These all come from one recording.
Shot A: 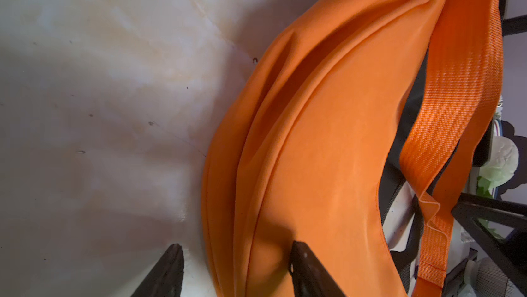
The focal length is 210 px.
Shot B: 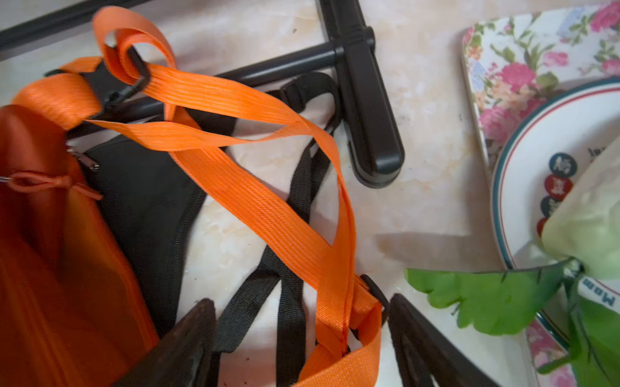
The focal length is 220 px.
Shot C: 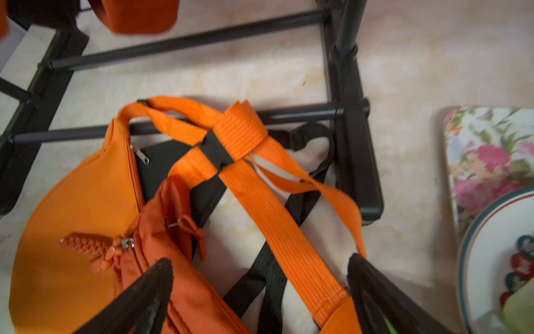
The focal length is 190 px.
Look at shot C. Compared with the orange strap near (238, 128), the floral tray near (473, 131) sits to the right in the photo.
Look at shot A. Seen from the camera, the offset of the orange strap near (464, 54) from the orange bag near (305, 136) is 10.0 centimetres to the right, 4.4 centimetres up and 2.7 centimetres forward.
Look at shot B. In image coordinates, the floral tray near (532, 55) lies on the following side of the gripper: right.
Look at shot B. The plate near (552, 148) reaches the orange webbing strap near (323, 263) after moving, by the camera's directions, 17.8 centimetres to the left, 8.6 centimetres down and 0.5 centimetres forward.
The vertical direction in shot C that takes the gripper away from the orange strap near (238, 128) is down.
